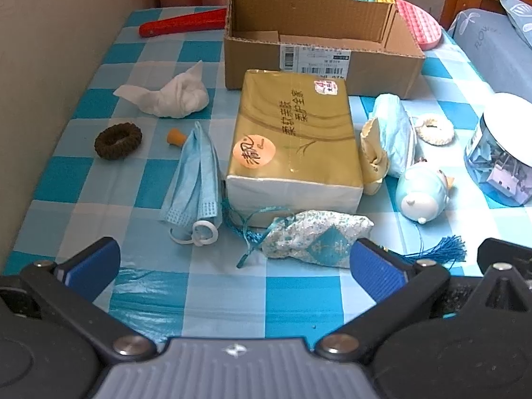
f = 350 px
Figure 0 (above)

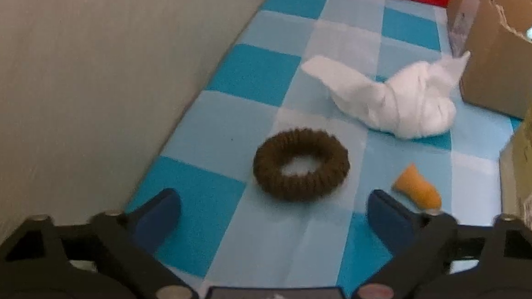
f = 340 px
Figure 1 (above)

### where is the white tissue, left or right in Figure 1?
right

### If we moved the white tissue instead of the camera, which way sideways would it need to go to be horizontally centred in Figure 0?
right

